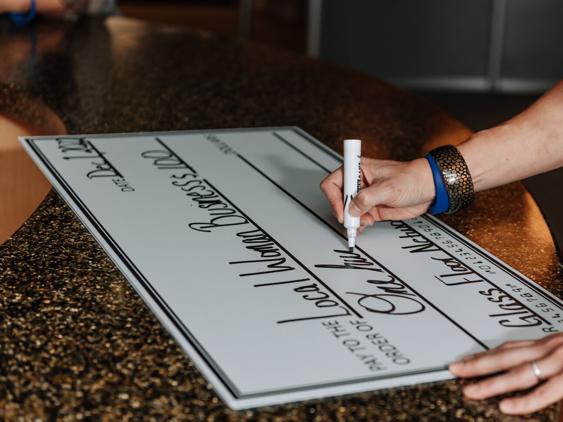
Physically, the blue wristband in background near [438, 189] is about 7 cm in length.
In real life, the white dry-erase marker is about 12 cm long.
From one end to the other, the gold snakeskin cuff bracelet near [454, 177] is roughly 8 cm.
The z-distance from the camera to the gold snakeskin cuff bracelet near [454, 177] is 128 cm.
